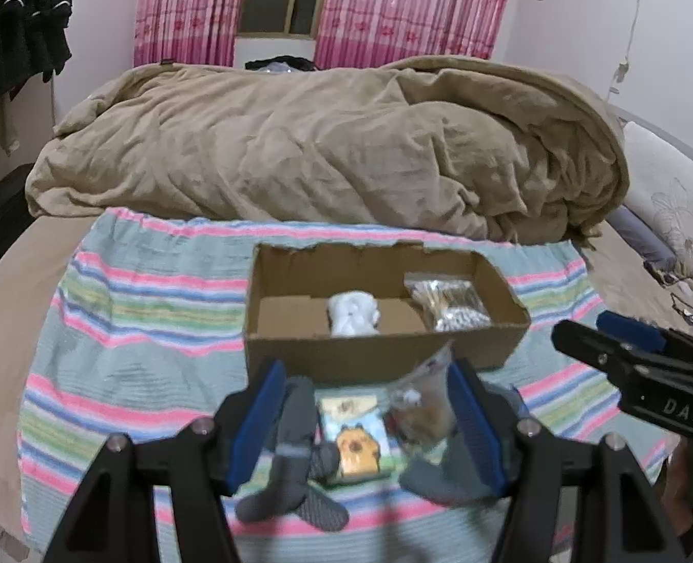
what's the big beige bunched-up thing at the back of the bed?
it's a thick blanket or comforter.

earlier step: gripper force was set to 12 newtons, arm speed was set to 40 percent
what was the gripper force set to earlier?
12 newtons

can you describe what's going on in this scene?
a bed is covered with a striped cloth, with an open cardboard box and several small items sitting on it. black and blue gripper parts reach in from the bottom and right side. behind them there's a big bunched-up beige blanket and pink curtains by a window.

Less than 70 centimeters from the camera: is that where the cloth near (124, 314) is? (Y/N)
Y

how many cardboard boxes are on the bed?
there's one cardboard box on the bed.

